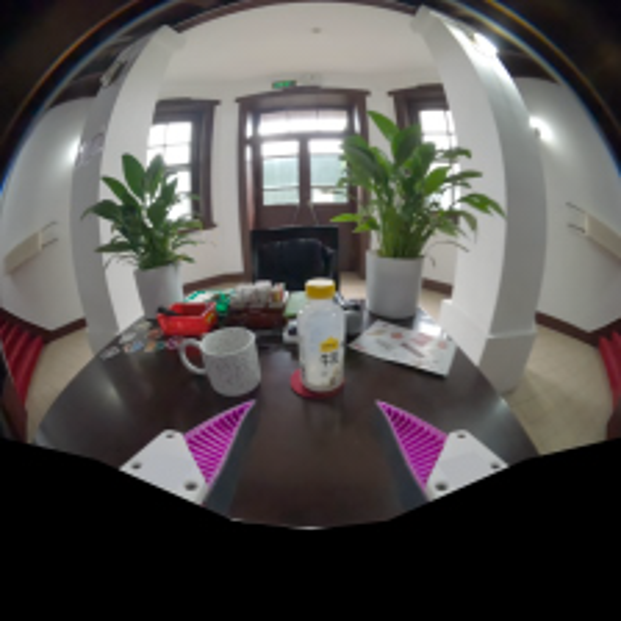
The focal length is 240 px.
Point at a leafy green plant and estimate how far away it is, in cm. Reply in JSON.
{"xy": [142, 231], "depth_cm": 51.6}
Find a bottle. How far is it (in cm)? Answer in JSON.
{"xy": [322, 320], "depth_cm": 31.6}
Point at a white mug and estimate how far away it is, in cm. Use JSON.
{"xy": [228, 367], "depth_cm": 33.8}
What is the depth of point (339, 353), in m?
0.341
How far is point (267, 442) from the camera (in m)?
0.277
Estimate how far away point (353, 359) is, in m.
0.456
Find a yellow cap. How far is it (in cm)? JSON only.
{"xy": [317, 286], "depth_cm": 31.0}
